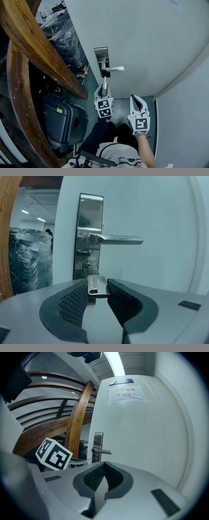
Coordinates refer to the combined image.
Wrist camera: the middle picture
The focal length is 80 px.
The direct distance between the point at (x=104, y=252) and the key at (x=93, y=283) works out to 12.6 centimetres.
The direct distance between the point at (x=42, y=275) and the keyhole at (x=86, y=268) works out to 95.2 centimetres.
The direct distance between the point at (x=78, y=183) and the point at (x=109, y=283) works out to 25.3 centimetres.
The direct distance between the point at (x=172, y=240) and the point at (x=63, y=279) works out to 44.8 centimetres.
